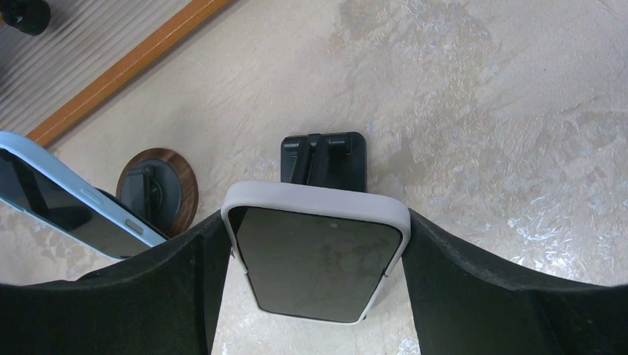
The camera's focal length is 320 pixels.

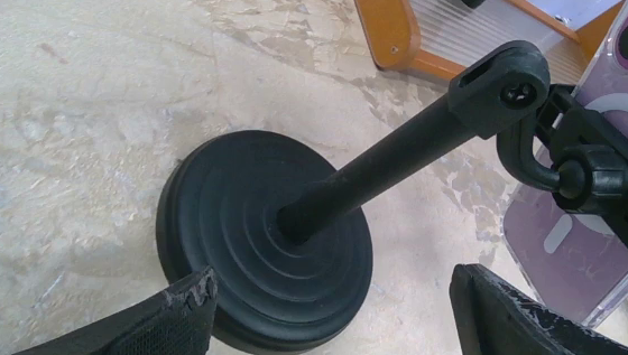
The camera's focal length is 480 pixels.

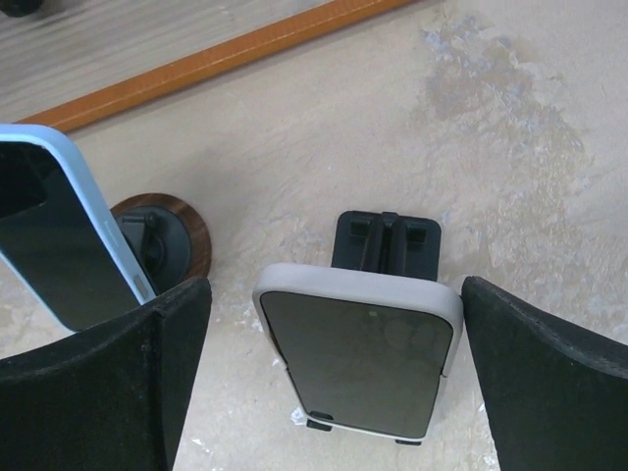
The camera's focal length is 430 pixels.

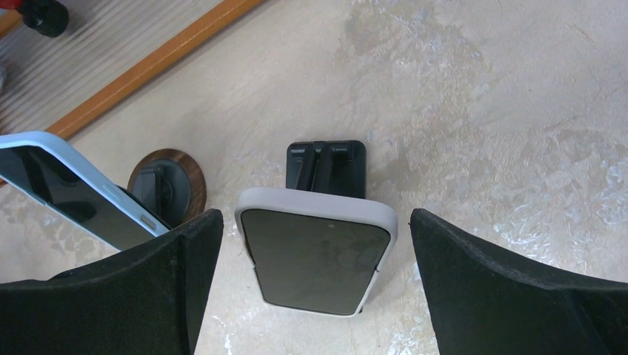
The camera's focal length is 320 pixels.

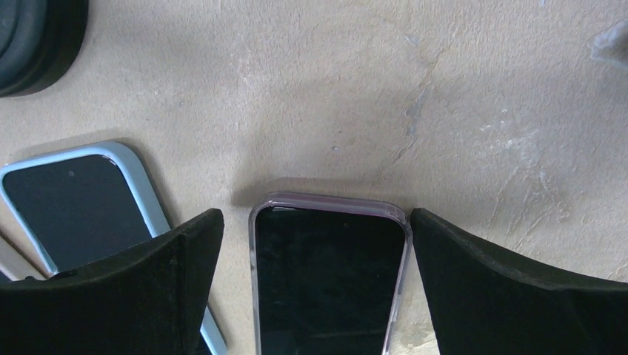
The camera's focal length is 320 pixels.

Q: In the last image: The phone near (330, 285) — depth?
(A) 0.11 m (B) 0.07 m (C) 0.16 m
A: (C) 0.16 m
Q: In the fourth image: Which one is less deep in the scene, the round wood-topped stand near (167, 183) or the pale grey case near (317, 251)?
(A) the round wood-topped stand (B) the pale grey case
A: (B) the pale grey case
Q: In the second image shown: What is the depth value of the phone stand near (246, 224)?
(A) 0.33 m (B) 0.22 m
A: (B) 0.22 m
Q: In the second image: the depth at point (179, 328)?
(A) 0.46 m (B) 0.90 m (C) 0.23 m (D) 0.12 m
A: (D) 0.12 m
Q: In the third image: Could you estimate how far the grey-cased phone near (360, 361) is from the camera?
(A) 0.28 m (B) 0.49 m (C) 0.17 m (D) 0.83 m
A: (C) 0.17 m
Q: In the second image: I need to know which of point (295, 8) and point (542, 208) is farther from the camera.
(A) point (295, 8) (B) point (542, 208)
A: (A) point (295, 8)
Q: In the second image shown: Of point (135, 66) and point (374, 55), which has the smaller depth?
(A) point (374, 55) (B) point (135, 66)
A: (B) point (135, 66)
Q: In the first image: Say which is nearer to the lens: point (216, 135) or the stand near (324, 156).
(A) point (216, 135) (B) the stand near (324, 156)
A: (B) the stand near (324, 156)
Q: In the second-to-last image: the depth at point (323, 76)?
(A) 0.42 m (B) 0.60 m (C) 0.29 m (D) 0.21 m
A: (C) 0.29 m
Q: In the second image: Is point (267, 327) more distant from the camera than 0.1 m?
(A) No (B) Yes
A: (B) Yes
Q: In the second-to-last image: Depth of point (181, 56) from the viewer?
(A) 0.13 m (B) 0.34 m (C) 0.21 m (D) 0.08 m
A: (B) 0.34 m
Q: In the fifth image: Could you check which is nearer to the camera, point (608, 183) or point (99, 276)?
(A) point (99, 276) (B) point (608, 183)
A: (A) point (99, 276)
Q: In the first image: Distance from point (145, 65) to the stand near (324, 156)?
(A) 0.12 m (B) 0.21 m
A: (B) 0.21 m
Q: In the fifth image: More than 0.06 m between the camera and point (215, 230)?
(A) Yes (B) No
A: (A) Yes
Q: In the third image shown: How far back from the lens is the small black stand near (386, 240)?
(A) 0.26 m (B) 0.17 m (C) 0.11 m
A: (A) 0.26 m
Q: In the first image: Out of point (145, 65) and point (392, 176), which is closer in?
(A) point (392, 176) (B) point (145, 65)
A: (A) point (392, 176)
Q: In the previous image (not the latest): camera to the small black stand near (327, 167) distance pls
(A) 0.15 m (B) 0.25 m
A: (B) 0.25 m
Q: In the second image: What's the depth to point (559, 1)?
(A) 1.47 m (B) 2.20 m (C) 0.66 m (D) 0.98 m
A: (C) 0.66 m
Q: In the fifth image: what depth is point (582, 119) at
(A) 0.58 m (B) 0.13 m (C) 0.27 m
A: (B) 0.13 m
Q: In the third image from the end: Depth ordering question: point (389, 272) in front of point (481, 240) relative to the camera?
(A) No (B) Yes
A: (B) Yes
